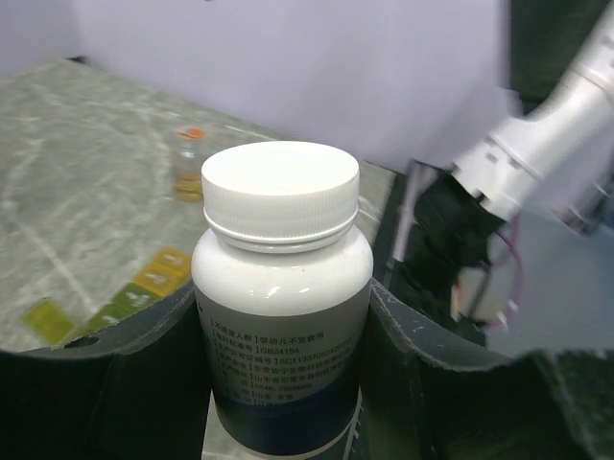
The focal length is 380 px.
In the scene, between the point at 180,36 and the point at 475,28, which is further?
the point at 180,36

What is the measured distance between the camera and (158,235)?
461 millimetres

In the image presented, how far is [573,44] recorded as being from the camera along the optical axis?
3.95 inches

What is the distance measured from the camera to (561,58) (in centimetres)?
10.2

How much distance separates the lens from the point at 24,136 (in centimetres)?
55.0

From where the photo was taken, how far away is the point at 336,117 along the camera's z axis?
2.265 feet

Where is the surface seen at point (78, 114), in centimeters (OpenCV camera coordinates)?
(-37.7, -19.6, 61.6)

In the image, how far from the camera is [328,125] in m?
0.70

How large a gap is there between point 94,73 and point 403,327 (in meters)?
0.84

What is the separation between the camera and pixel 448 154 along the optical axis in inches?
26.32

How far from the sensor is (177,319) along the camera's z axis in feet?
0.30

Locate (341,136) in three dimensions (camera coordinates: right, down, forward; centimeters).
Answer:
(6.7, -18.2, 71.1)

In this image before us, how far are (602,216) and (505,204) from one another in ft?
1.29

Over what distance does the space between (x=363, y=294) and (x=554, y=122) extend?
1.044 ft

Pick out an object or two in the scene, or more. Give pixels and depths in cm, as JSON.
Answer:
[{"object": "capped white bottle", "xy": [277, 288], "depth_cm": 8.4}]

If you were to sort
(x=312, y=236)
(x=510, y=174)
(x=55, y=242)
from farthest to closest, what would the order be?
(x=55, y=242) → (x=510, y=174) → (x=312, y=236)

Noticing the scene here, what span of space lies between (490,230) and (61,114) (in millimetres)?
657

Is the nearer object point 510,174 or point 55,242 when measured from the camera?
point 510,174
